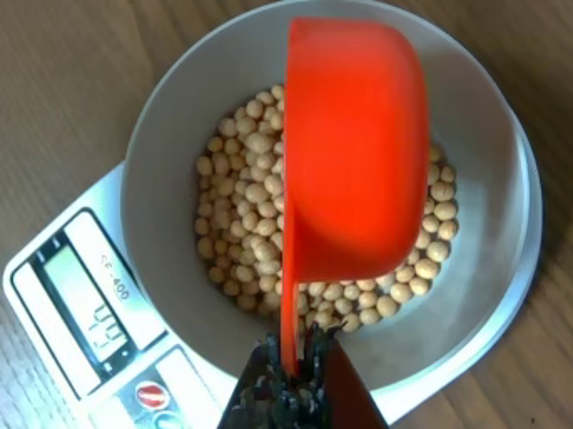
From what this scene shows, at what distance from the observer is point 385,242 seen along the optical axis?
0.333 feet

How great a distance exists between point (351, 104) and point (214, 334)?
99 mm

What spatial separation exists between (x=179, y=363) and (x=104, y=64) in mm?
151

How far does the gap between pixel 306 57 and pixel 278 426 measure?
68 mm

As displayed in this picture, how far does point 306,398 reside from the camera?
3.13 inches

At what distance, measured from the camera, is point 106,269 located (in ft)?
0.774

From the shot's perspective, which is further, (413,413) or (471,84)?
(413,413)

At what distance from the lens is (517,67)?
0.232 metres

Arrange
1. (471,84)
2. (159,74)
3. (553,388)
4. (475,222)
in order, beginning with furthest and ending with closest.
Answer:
(159,74) > (553,388) > (475,222) > (471,84)

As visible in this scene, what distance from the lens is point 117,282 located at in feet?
0.769

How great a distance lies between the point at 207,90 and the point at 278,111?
0.087 feet

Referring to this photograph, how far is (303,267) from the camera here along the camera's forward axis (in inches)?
4.05

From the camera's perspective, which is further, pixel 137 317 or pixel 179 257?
pixel 137 317

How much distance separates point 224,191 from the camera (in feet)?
0.643

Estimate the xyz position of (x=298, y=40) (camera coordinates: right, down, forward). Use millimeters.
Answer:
(2, -36, 110)

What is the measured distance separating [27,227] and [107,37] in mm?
103

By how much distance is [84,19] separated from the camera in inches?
10.74

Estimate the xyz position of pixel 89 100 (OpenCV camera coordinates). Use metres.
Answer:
(-0.098, -0.057, 0.268)

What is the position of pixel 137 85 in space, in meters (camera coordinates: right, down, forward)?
(-0.073, -0.063, 0.264)

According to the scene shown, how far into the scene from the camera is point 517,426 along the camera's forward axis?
21.9 centimetres

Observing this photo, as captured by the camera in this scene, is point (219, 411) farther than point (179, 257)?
Yes

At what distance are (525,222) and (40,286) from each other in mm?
203

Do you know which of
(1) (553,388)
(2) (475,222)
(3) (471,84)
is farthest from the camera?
(1) (553,388)
